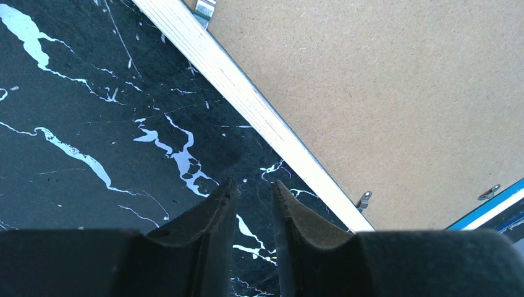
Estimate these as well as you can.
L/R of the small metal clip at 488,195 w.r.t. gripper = Right.
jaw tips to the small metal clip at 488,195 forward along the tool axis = 46 millimetres.
